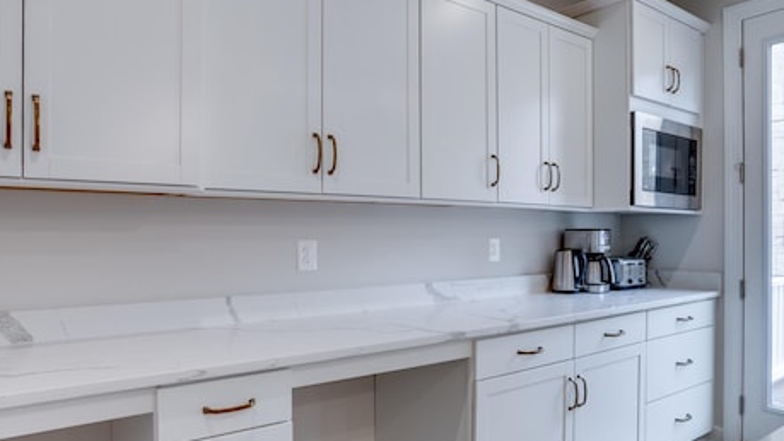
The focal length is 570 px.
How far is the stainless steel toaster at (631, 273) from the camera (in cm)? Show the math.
Opposite edges: (612, 273), (647, 273)
Actual span ≈ 19.5 cm
Span in pixels = 647 − 612 = 35 px
Depth = focal length × actual span / span in pixels = 570 × 19.5 / 35 = 317.6 cm
